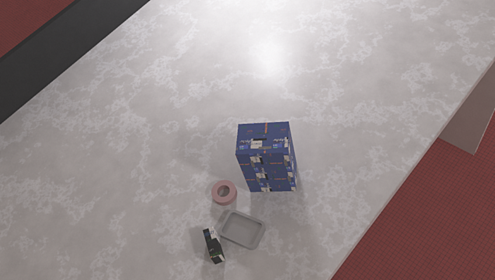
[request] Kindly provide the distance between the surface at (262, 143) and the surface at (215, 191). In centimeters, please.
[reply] 21 centimeters
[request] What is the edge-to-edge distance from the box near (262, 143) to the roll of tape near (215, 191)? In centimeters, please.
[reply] 3 centimeters
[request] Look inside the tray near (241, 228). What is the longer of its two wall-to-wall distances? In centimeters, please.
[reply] 8 centimeters
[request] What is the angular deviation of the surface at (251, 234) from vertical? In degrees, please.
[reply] 90 degrees
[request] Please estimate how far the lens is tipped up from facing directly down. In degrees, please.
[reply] 35 degrees
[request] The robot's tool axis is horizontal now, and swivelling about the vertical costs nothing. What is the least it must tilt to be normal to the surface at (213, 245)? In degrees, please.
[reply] 90 degrees
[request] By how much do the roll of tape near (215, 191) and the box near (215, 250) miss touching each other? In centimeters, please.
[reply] 7 centimeters
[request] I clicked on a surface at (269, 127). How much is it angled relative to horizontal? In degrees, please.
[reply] 0 degrees
